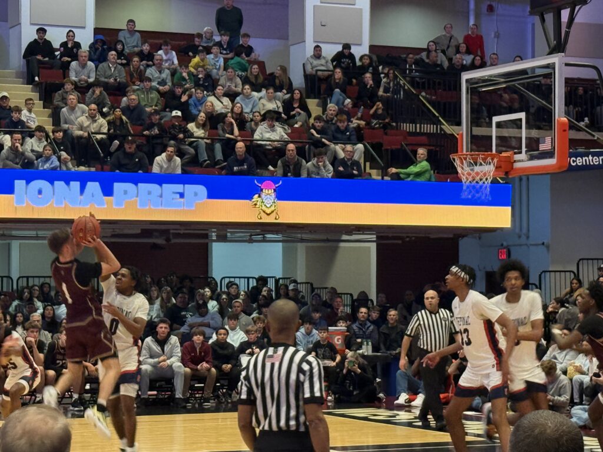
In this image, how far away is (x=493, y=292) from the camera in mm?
27109

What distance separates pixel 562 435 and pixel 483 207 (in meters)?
16.9

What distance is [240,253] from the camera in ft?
86.8

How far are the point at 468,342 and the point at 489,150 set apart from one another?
5.74 meters

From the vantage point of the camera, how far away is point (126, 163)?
1850 cm

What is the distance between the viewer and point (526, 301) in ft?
31.7

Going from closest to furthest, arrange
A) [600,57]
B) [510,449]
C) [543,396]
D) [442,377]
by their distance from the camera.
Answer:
1. [510,449]
2. [543,396]
3. [442,377]
4. [600,57]

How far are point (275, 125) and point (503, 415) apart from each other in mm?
12532

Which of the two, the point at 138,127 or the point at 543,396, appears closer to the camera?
the point at 543,396

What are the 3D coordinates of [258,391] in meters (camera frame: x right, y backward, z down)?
(-0.24, -5.78, 0.93)

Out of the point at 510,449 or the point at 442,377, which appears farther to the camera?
the point at 442,377

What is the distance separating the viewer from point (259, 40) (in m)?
28.6

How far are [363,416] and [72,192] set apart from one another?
6.30 metres

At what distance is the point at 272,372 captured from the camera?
5.73 meters

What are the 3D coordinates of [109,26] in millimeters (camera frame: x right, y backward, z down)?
(-5158, -27766, -5364)

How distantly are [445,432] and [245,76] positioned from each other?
11.7 metres

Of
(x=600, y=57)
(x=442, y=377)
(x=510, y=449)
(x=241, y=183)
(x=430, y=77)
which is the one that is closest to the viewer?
(x=510, y=449)

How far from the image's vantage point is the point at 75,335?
9.29 metres

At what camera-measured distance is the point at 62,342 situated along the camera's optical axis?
16594 millimetres

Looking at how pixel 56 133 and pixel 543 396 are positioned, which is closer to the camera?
pixel 543 396

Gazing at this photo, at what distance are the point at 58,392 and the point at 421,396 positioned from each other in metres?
8.57

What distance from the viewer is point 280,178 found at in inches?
735

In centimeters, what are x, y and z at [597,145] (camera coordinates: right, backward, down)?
(670, -2331, -182)
